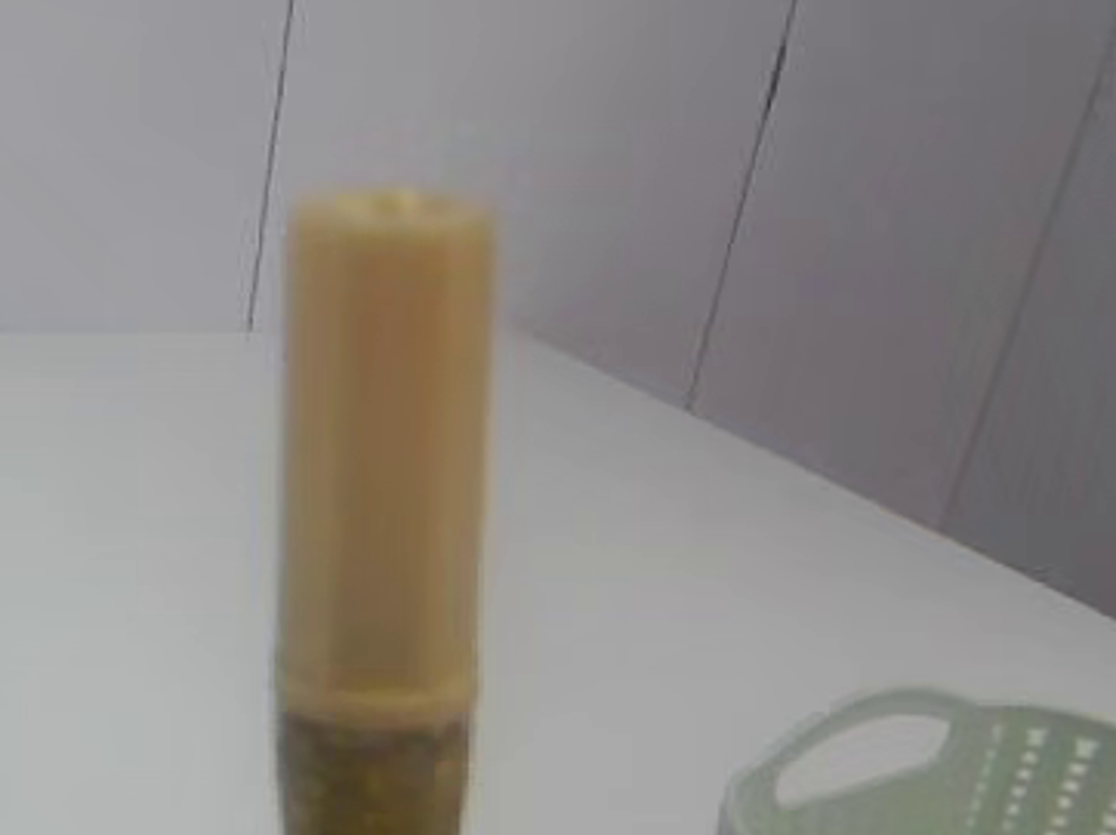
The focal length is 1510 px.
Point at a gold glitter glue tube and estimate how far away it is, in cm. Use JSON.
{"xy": [386, 263], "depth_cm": 8.8}
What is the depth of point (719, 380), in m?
1.196
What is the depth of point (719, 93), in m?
1.074
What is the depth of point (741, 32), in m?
1.060
